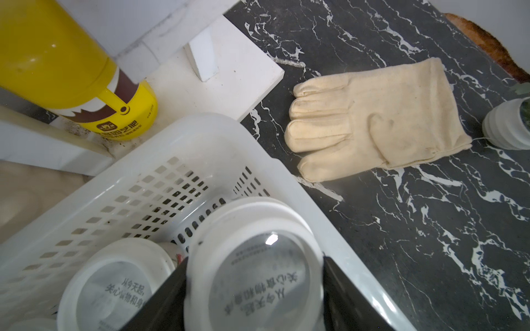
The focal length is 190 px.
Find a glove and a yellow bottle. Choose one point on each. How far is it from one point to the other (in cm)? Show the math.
Glove: at (379, 117), depth ≈ 24.6 cm
Yellow bottle: at (58, 69), depth ≈ 11.2 cm
Difference in the image plane ≈ 28.3 cm
Depth difference = 24.6 − 11.2 = 13.4 cm
Total distance = √(difference in the image plane² + depth difference²) = √(28.3² + 13.4²) = 31.3 cm
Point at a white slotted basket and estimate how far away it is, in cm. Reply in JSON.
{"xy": [203, 163], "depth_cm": 15.4}
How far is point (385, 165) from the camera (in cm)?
23.6
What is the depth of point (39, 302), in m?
0.129
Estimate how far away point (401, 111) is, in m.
0.253
